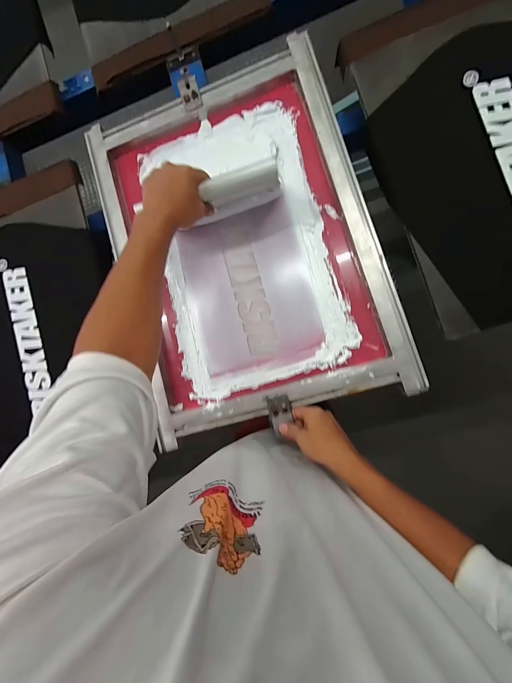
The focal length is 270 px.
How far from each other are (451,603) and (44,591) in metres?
0.298

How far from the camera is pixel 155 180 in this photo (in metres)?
0.376

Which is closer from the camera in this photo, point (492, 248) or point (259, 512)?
point (259, 512)

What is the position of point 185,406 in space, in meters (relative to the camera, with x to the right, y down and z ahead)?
(-0.137, 0.127, 0.533)

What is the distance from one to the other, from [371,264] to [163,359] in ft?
1.363

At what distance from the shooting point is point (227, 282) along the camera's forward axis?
536mm

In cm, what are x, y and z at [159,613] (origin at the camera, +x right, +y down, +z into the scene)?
(-5.4, 15.0, 15.1)

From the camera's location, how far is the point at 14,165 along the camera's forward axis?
66.7 cm

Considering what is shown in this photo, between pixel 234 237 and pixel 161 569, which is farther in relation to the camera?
pixel 234 237

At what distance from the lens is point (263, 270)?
0.520 meters

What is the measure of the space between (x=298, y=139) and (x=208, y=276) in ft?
1.013

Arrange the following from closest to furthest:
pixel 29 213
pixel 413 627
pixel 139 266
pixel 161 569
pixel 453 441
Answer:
pixel 161 569, pixel 413 627, pixel 139 266, pixel 29 213, pixel 453 441

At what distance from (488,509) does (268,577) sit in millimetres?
1641

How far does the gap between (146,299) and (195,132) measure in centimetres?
42.7

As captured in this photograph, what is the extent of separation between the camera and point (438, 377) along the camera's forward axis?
59.41 inches

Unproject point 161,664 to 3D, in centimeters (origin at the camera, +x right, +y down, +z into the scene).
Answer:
(-4.7, 16.0, 13.5)

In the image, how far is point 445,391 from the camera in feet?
4.854

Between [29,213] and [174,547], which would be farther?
[29,213]

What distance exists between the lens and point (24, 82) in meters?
0.632

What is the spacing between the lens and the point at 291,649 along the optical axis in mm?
160

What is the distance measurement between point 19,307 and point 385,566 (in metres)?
0.800

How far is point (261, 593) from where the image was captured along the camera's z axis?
0.183 m

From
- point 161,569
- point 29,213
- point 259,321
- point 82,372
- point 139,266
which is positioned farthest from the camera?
point 29,213
